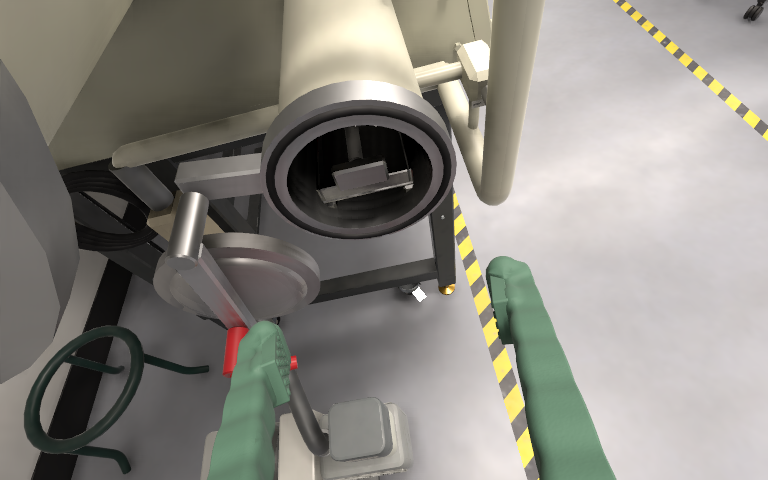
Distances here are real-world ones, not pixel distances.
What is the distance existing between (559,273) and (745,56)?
139.6cm

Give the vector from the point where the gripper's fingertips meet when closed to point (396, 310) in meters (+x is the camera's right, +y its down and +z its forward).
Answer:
(0.041, 0.205, 1.048)

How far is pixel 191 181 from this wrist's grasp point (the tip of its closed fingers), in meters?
0.170

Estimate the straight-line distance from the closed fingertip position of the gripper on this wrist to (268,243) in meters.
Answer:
0.160

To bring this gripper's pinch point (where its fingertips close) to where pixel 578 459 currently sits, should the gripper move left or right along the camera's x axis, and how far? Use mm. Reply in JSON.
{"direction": "right", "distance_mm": 33}

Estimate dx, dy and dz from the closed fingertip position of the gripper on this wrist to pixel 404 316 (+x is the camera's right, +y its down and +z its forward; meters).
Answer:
(0.068, 0.222, 1.032)

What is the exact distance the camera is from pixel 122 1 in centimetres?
24.6

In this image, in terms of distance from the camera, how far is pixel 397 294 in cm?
125.0

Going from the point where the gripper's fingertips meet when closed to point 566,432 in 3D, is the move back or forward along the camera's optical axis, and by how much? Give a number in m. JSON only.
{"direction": "back", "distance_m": 0.101}

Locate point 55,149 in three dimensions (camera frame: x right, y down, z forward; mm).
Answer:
(-502, -138, 549)

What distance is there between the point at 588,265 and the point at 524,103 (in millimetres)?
1099

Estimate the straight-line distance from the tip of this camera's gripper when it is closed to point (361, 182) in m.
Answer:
0.139

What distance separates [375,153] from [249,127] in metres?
0.253

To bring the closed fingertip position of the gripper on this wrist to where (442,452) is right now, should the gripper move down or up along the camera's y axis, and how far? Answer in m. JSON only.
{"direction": "down", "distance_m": 0.543}

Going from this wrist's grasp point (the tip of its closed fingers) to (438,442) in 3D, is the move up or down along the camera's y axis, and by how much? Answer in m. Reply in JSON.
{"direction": "down", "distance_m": 0.524}

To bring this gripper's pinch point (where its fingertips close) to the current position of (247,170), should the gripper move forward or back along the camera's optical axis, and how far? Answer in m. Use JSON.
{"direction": "forward", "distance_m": 0.077}

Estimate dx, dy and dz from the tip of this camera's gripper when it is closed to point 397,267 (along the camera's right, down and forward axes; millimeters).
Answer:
(40, 50, 931)

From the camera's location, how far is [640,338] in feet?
3.404

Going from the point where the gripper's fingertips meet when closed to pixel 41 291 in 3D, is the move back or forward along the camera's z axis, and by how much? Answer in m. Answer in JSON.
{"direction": "back", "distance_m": 0.054}

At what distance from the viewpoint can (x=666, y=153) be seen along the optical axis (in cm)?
136.4
